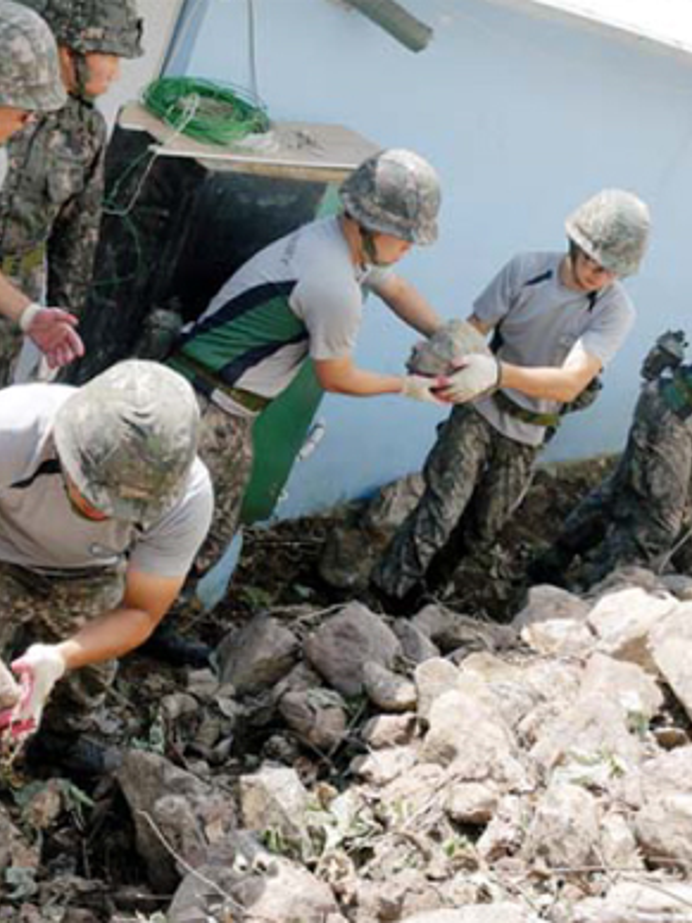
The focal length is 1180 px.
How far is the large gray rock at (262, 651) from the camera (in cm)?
438.7
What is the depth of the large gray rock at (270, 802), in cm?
347.3
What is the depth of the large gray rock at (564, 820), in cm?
333.8
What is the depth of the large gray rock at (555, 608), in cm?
492.2
